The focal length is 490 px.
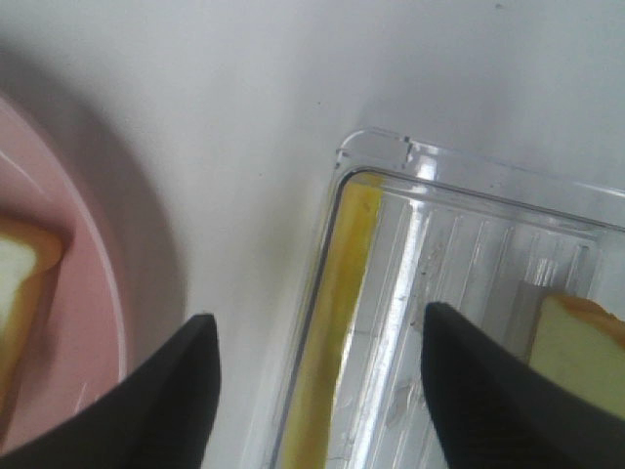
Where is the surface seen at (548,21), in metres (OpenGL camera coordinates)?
(0.092, 0.076, -0.192)

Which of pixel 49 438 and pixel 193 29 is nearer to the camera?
pixel 49 438

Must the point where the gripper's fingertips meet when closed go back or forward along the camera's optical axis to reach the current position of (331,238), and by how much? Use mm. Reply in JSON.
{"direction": "forward", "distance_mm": 72}

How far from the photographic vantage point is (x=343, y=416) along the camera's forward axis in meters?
0.202

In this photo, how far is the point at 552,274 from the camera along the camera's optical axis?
20.5 centimetres

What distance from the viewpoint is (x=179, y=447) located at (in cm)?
8.9

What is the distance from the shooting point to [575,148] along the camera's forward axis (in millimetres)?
199

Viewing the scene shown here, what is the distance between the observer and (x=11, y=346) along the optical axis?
0.165 metres

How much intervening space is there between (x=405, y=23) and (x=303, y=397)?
0.150 meters

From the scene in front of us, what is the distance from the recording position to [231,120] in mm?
183

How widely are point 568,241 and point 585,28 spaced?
0.085 meters

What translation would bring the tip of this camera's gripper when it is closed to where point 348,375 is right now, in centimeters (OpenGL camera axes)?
(1.4, -3.4, -8.0)

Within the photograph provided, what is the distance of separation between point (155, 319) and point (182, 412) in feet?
0.346

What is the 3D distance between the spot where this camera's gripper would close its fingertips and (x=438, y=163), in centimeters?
6.7

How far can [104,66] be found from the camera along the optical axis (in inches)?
6.94

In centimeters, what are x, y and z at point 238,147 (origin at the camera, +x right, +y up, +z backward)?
(-2.8, 2.6, -18.5)

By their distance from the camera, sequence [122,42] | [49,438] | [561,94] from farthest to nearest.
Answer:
[561,94], [122,42], [49,438]

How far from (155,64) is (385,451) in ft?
0.587

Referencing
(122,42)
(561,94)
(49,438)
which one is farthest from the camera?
(561,94)

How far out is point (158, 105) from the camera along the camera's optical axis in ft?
0.590

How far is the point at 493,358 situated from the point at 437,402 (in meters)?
0.026

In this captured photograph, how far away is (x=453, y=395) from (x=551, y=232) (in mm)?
128

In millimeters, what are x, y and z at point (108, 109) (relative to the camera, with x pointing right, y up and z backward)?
(-74, 39, -178)

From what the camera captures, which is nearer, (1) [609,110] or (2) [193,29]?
(2) [193,29]

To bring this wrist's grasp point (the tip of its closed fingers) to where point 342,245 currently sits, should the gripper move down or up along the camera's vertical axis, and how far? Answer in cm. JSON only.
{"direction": "up", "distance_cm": 2.0}

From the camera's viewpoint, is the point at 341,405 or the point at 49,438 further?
the point at 341,405

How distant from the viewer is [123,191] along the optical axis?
0.598 ft
